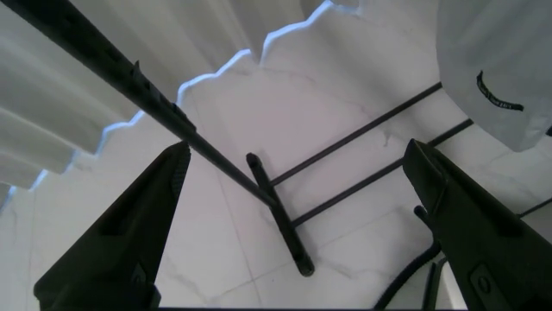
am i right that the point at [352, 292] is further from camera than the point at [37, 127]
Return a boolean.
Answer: false
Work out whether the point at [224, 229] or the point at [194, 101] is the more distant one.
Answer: the point at [194, 101]
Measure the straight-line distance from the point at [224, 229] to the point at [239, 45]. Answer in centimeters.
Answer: 69cm
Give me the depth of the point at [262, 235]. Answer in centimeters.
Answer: 82cm
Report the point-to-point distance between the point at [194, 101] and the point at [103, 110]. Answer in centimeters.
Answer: 36cm
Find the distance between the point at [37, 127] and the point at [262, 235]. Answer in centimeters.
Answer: 88cm
